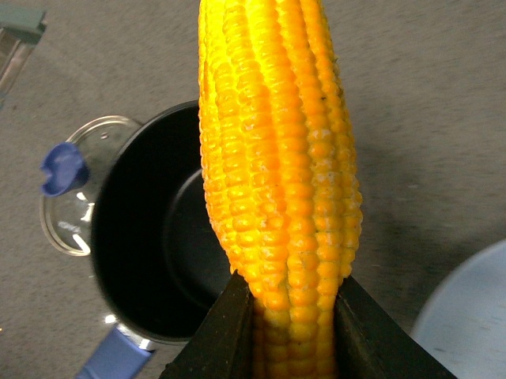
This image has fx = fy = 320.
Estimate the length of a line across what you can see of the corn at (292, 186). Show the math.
Real size ≈ 4.5 cm
Endpoints: (205, 195), (357, 180)
Size in the image = √((357 − 205)² + (195 − 180)²) = 153 px
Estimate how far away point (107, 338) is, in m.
0.220
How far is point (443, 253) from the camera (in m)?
0.224
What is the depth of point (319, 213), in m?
0.079
